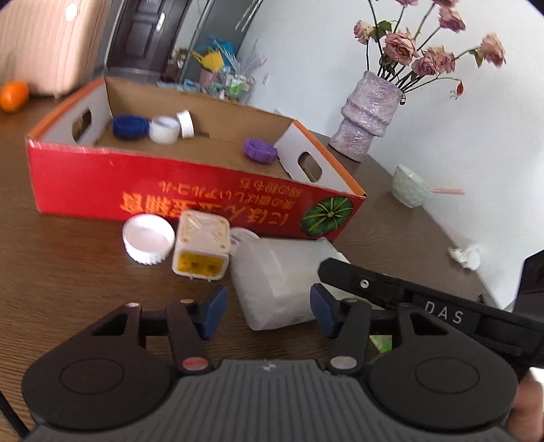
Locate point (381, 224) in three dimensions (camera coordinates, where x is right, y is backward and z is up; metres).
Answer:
(0.190, -0.405, 0.005)

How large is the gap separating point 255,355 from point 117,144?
291mm

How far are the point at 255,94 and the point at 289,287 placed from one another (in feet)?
6.49

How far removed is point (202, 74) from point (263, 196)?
276.9 centimetres

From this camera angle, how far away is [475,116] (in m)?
0.47

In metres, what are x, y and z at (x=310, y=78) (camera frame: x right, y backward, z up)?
(0.221, -1.206, 0.813)

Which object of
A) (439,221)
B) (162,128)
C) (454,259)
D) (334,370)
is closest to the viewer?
(334,370)

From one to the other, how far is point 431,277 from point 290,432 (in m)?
0.40

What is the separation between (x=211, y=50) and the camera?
2110 millimetres

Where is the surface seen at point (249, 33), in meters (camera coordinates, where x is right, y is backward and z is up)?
(-0.236, -2.202, 2.146)

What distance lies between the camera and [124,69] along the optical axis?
10.690ft

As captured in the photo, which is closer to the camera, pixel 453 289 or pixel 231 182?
pixel 231 182

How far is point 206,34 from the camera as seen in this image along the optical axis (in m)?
2.16

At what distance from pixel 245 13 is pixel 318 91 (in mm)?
2004

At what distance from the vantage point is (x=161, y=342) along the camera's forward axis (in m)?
0.14

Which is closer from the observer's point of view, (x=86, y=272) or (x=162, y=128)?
(x=86, y=272)

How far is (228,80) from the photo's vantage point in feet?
5.68

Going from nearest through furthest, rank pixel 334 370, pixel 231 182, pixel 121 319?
1. pixel 334 370
2. pixel 121 319
3. pixel 231 182

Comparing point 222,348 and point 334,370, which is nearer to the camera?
point 334,370

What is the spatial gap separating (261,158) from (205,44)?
2698 mm

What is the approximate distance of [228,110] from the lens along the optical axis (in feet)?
1.20

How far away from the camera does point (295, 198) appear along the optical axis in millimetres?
230

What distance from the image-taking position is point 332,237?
0.29 metres
